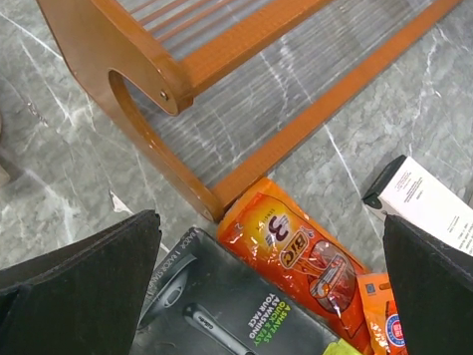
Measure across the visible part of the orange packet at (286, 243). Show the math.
True size ≈ 13.5 cm
Opposite edges: (236, 203), (361, 304)
Size in the image = √((361 - 236)² + (304 - 203)²) = 161 px
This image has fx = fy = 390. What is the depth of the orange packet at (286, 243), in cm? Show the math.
Depth = focal length · true size / size in the image = 390 · 13.5 / 161 = 32.7 cm
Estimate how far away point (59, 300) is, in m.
0.084
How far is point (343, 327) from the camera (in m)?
0.321
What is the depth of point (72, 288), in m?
0.089
